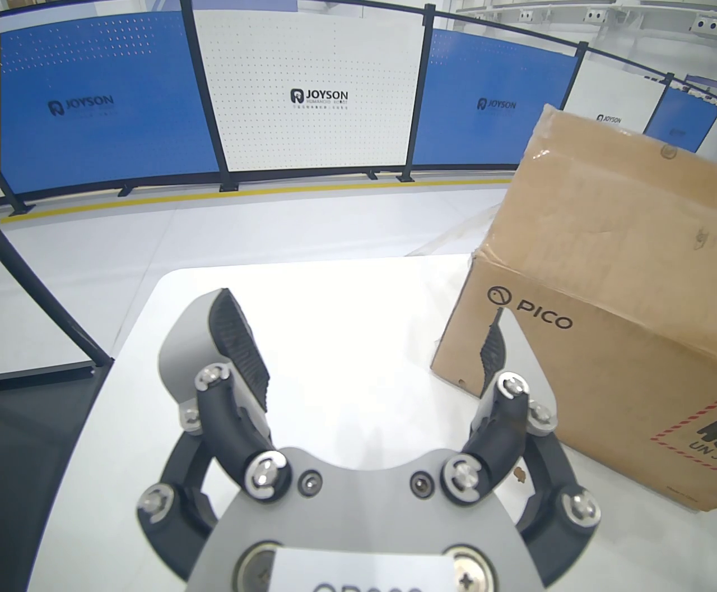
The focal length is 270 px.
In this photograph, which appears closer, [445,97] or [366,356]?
[366,356]

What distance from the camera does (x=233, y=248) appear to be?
151.0cm

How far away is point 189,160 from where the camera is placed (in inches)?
71.65

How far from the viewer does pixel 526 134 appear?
7.642 feet

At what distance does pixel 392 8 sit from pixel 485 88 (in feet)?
2.993

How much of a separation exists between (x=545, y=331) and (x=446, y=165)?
2.577m

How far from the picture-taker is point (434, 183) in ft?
7.692

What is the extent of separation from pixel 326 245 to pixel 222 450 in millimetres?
1574

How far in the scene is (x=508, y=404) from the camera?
79mm

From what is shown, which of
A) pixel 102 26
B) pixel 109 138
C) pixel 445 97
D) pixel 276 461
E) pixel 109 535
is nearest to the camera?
pixel 276 461

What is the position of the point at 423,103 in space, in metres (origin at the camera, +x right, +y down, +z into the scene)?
(0.460, -1.474, 2.006)

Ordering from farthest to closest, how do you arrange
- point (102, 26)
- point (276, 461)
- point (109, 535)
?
point (102, 26)
point (109, 535)
point (276, 461)

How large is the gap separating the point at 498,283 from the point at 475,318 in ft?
0.141

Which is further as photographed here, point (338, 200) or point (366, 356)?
point (338, 200)

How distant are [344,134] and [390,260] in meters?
1.962

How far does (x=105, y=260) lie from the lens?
134.7 cm

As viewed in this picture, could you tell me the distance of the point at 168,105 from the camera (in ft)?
5.166

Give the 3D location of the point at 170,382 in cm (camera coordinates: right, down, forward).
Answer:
(-5.8, 2.6, 7.8)

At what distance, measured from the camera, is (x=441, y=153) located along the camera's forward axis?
2.318m

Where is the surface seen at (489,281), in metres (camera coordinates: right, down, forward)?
(0.101, -0.011, 0.214)

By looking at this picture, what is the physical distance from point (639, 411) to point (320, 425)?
0.932 ft

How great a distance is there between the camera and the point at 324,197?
2.020 m

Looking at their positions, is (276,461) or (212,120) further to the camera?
(212,120)
